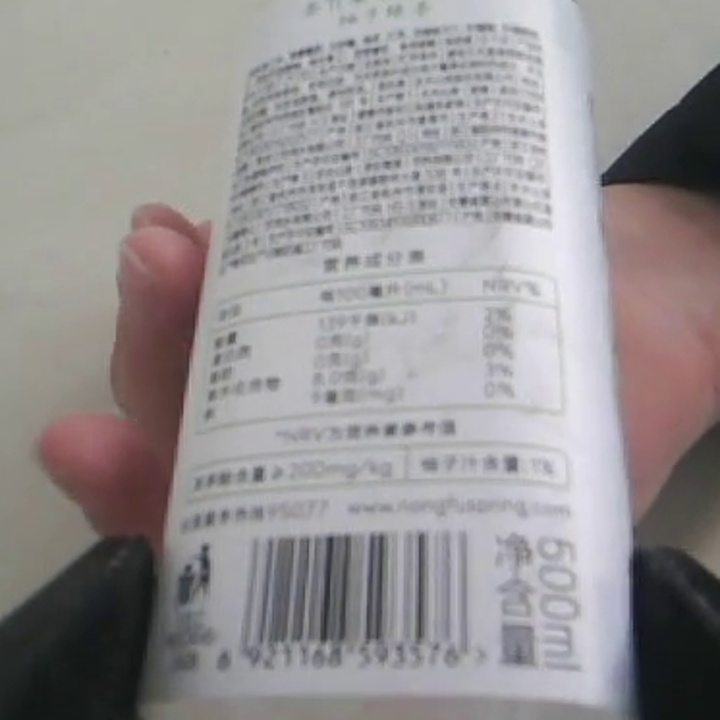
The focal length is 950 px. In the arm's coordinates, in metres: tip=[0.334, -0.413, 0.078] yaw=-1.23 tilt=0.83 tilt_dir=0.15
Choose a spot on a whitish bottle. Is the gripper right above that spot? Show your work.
Whitish bottle: at (414, 327)
Where the gripper would land: (403, 613)
Offset right in the picture ~ -0.004 m
Offset up in the picture ~ 0.028 m
Picture right, in the arm's axes = (cos(yaw), sin(yaw)) = (cos(-1.23), sin(-1.23)) = (0.334, -0.942)
Picture up, in the arm's axes = (-sin(yaw), cos(yaw)) = (0.942, 0.334)
Move = offset right * picture right + offset up * picture up = -0.004 * (0.334, -0.942) + 0.028 * (0.942, 0.334) = (0.025, 0.013) m
New position = tip + move = (0.334, -0.413) + (0.025, 0.013) = (0.359, -0.400) m
Distance to move = sqrt(0.025**2 + 0.013**2) = 0.028 m
Lined up (within 0.02 m)? 0.028 >= 0.02, so no
